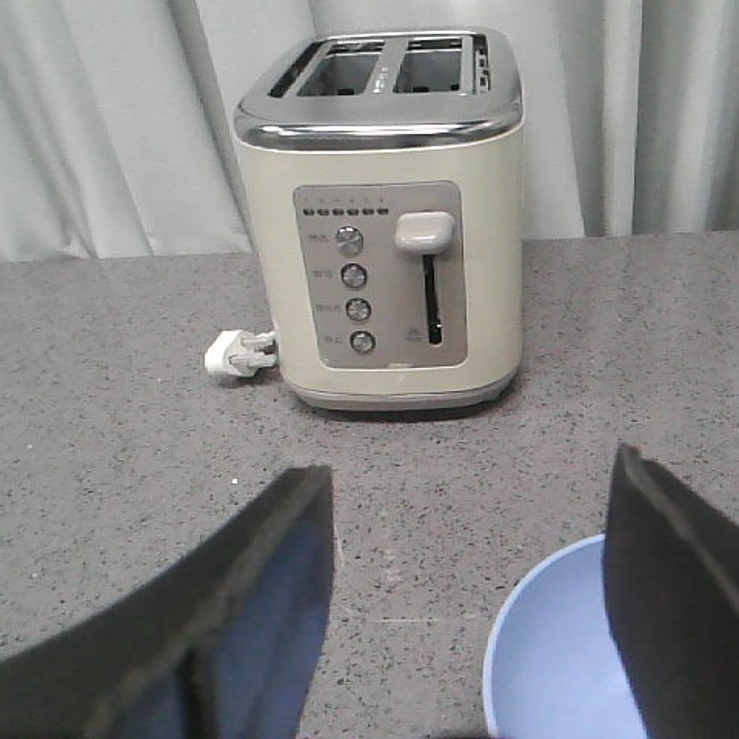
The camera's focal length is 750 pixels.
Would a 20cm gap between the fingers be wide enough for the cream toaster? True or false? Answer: true
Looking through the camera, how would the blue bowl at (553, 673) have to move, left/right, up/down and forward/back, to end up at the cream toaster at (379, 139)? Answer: 7.4cm left, 22.2cm up, 6.7cm forward
